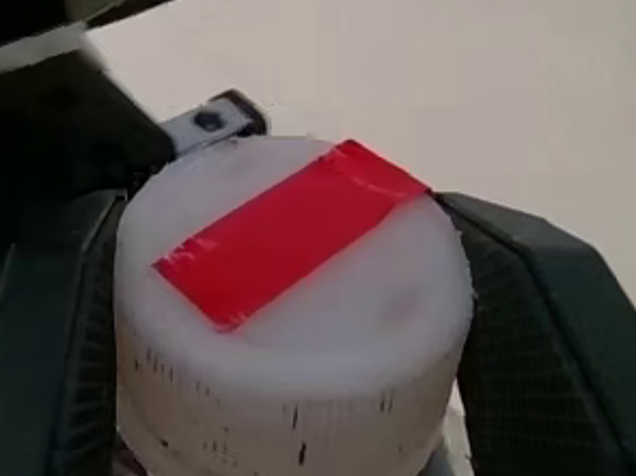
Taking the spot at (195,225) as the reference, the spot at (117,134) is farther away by 6.0 centimeters.
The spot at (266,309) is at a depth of 8.3 centimeters.
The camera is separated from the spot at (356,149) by 9.8 centimeters.
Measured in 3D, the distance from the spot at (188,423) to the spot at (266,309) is 1.3 centimeters.
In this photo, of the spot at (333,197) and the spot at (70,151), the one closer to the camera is the spot at (333,197).
